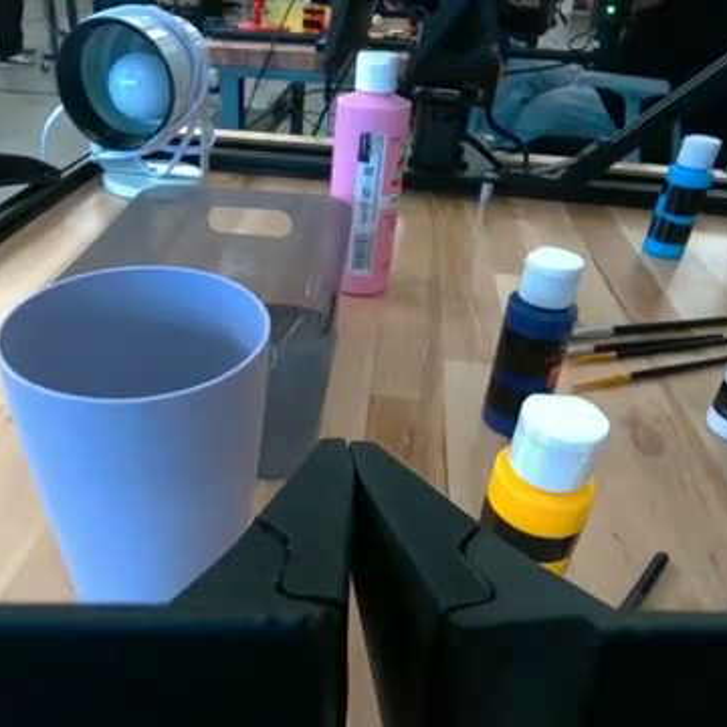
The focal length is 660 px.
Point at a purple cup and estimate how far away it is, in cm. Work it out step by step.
Position in the image: (136, 437)
Endpoints: (19, 433), (261, 433)
Size in pixels = 261 - 19 = 242 px
Actual size ≈ 6.6 cm
Depth = focal length · actual size / size in pixels = 660 · 6.6 / 242 = 18.0 cm
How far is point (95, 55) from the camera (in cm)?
58.1
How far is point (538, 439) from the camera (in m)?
0.202
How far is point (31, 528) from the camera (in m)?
0.289
